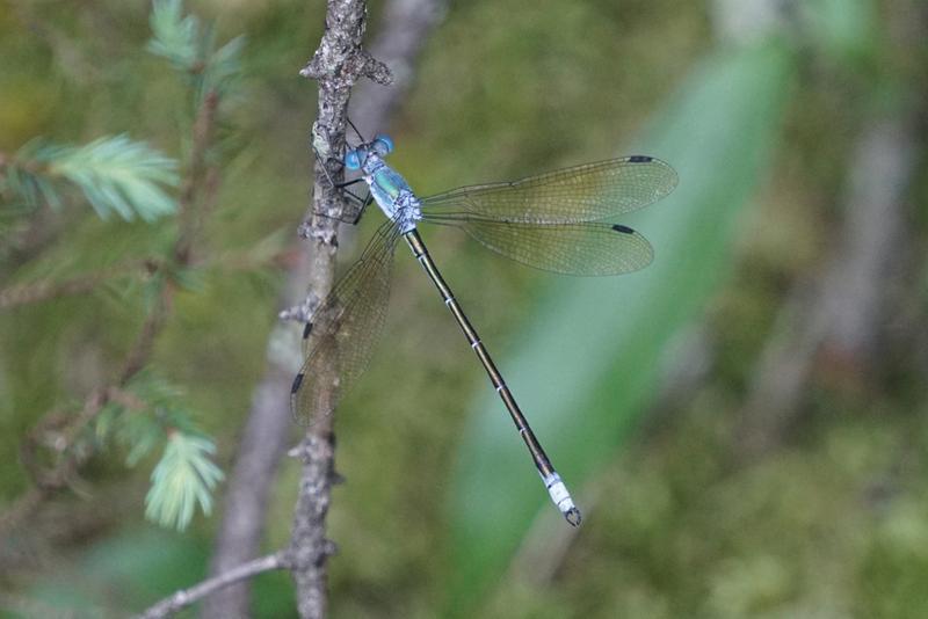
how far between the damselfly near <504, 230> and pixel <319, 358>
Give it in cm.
Approximately 4.4 centimetres.
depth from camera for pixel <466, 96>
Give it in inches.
Approximately 7.3 inches.
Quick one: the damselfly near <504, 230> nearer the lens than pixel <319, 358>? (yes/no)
No.
